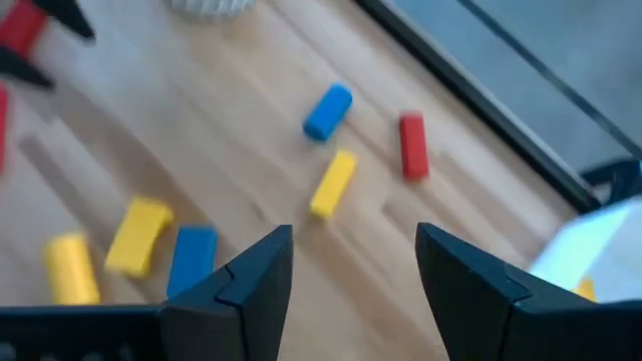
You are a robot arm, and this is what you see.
In a coordinate system for this image where y increases upward, would the blue cylinder @ (327,110) get a lower y value than the yellow bar @ (332,184)? Answer: No.
Trimming the image from the bottom edge upward, which of the blue cylinder @ (327,110) or the yellow bar @ (332,184) stays visible longer? Answer: The blue cylinder.
